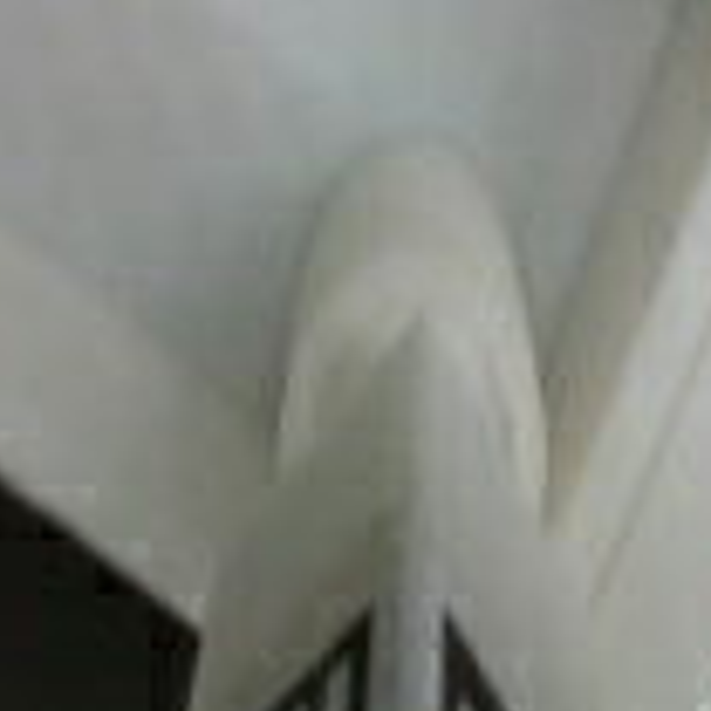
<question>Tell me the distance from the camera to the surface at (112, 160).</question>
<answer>I'd say 15.3 centimeters.</answer>
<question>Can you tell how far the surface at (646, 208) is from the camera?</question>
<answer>Around 14.0 centimeters.</answer>
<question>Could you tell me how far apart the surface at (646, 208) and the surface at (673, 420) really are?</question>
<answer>Somewhere around 1.8 centimeters.</answer>
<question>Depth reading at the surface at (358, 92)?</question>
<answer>Depth: 14.9 centimeters.</answer>
